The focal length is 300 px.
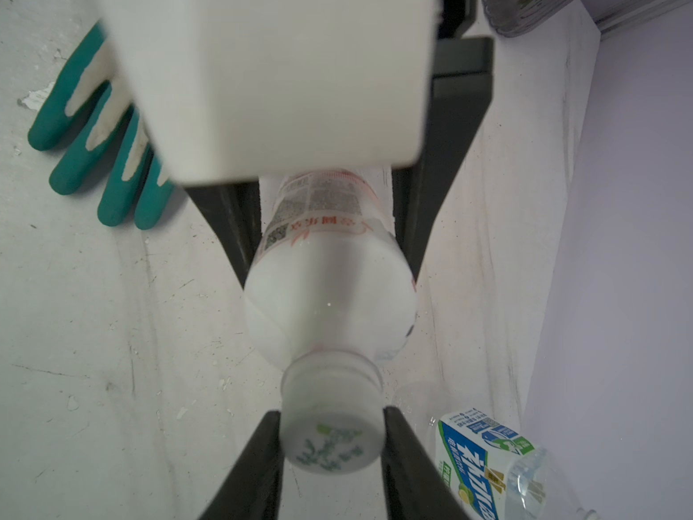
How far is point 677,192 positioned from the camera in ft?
1.523

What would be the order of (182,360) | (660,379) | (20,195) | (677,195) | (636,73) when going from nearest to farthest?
(20,195) < (182,360) < (660,379) < (677,195) < (636,73)

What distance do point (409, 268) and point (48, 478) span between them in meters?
0.286

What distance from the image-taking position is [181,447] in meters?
0.245

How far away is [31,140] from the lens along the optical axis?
177mm

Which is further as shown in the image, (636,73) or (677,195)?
(636,73)

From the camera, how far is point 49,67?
0.188m

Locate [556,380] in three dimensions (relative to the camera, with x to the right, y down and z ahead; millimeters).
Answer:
(346, 186, 519)

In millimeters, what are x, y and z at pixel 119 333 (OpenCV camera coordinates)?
(-173, 52, 217)

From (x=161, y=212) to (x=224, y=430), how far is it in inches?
7.24

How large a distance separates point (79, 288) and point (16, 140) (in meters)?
0.097

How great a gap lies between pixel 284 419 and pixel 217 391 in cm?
21.5

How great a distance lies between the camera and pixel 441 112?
9.4 cm

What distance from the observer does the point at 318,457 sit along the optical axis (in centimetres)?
8.0

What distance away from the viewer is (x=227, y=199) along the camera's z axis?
110 mm

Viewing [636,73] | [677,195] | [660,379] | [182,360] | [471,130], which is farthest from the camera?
[636,73]

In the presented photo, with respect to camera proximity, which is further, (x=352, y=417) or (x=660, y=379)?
(x=660, y=379)

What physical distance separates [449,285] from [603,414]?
304mm

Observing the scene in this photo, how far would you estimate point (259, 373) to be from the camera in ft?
0.907

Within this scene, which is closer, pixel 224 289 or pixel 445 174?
pixel 445 174

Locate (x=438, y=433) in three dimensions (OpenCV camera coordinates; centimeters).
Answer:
(8.9, 15.8, 30.1)

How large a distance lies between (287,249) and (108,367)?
8.11 inches

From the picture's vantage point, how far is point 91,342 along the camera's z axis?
0.685 ft
